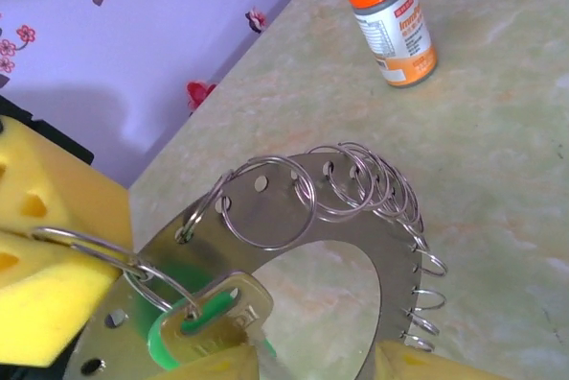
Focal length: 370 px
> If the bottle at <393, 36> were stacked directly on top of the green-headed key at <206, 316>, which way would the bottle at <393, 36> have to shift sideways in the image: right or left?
left
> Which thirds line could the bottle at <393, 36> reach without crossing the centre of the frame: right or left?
right
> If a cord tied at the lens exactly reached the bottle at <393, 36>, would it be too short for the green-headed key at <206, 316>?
no
